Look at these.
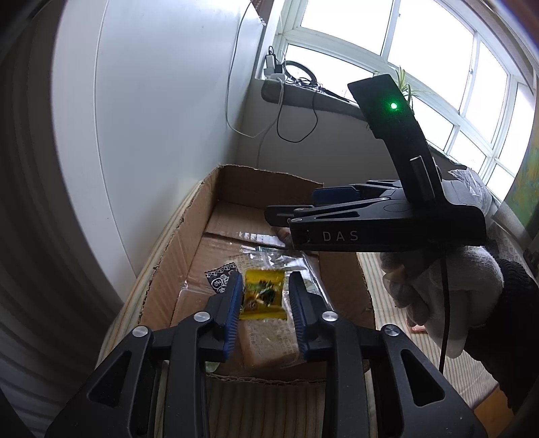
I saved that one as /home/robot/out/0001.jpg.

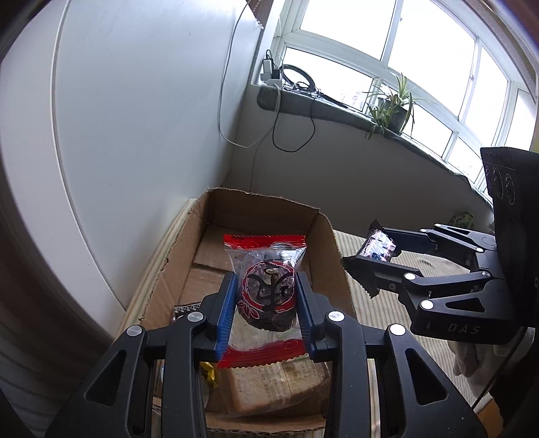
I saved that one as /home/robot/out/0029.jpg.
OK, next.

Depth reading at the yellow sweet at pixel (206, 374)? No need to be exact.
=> Approximately 5 inches.
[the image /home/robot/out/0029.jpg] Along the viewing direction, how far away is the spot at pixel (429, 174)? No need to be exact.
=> Roughly 25 inches from the viewpoint.
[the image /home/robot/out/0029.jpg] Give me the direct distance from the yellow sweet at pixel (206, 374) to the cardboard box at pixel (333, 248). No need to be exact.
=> That's roughly 7 inches.
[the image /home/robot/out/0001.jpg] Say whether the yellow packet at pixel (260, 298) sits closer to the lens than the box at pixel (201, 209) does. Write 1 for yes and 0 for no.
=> 1
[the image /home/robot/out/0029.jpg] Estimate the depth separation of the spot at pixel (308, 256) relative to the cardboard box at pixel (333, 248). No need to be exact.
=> By about 2 inches.
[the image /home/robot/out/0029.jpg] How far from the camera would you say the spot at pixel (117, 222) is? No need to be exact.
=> Roughly 6 inches from the viewpoint.
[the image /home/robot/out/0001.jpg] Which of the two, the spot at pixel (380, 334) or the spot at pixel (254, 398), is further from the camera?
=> That's the spot at pixel (254, 398).
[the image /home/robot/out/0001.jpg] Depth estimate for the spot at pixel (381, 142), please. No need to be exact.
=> It's about 25 inches away.
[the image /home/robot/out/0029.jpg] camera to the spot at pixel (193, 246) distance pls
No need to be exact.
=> 9 inches or so.
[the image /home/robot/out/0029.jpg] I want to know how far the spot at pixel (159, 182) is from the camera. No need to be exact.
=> The spot at pixel (159, 182) sits about 9 inches away.
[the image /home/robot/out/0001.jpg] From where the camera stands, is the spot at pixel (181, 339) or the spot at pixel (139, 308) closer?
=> Looks like the spot at pixel (181, 339).
